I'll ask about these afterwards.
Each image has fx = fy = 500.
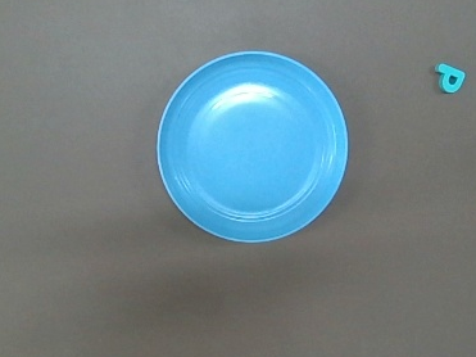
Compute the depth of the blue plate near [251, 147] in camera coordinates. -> About 53.4 cm
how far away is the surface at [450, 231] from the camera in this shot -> About 56.8 cm
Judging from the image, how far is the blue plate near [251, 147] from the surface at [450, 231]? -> About 24.9 cm
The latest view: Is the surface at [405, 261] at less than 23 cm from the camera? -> Nope
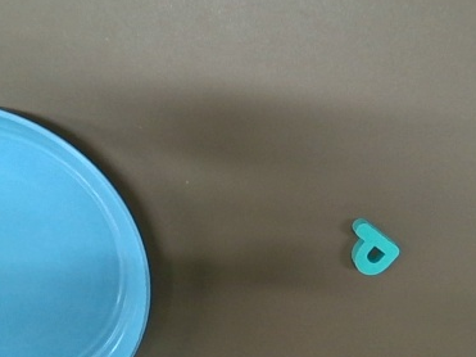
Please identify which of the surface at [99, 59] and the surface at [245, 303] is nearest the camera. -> The surface at [99, 59]
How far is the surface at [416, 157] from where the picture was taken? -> About 28.3 cm
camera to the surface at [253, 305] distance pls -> About 30.4 cm
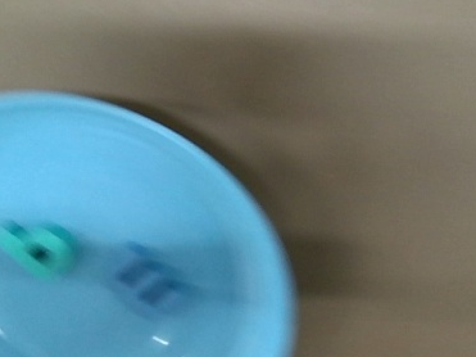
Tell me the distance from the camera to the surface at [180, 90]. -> About 20.9 cm
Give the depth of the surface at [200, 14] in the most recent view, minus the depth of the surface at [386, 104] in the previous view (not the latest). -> -7.6 cm
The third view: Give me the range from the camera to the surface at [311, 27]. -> About 20.0 cm
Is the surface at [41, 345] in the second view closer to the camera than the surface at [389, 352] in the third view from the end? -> Yep
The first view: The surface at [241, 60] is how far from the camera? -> About 50.7 cm
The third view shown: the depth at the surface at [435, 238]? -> About 23.2 cm
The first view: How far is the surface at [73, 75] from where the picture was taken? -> About 51.6 cm
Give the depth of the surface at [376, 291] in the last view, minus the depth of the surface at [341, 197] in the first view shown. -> -31.2 cm
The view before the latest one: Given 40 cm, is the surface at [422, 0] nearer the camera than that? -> Yep
